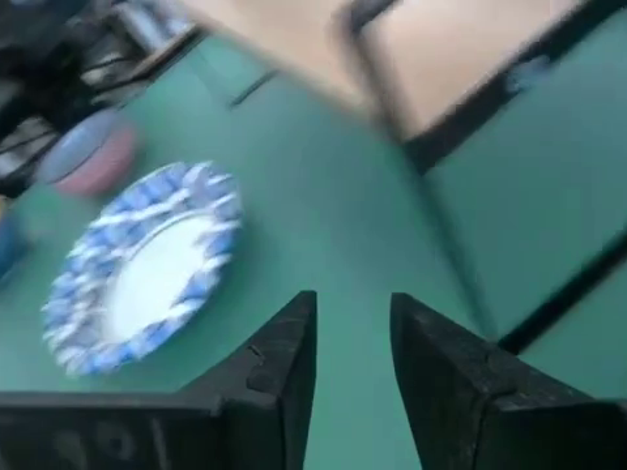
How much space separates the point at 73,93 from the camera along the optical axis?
0.600 metres

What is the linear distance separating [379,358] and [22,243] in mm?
507

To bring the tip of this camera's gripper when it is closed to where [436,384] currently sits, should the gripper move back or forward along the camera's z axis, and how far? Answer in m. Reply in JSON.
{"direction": "back", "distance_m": 0.037}

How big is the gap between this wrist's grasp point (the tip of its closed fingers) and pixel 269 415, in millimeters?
59

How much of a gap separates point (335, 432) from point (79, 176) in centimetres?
39.7

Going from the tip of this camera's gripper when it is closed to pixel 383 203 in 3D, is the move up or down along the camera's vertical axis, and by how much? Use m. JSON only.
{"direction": "up", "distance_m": 0.040}

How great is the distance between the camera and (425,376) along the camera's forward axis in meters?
0.078

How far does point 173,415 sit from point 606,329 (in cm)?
19.2

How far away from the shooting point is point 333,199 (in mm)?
308

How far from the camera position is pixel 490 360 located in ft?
0.222

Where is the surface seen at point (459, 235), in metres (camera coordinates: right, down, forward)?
(0.081, 0.000, 0.235)

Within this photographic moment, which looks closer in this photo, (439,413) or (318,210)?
(439,413)

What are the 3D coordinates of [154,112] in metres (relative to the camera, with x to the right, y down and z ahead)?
(-0.221, -0.170, 0.586)

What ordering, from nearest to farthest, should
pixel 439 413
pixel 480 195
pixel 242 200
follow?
pixel 439 413
pixel 480 195
pixel 242 200

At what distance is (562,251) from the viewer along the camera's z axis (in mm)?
201

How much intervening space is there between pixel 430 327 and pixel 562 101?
241mm

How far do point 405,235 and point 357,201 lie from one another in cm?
5.2

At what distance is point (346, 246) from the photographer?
10.74 inches

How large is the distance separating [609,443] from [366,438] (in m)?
0.174

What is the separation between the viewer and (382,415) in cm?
19.5

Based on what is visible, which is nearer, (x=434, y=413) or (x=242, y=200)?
(x=434, y=413)

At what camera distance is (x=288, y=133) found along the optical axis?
1.296 feet

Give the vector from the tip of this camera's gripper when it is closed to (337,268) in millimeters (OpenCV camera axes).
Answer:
(5, 2, 156)

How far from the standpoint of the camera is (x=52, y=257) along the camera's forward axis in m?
0.486

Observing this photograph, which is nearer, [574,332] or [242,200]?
[574,332]

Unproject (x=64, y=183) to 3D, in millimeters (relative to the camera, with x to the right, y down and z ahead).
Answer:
(-272, -56, 459)

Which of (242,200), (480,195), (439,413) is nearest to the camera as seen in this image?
(439,413)
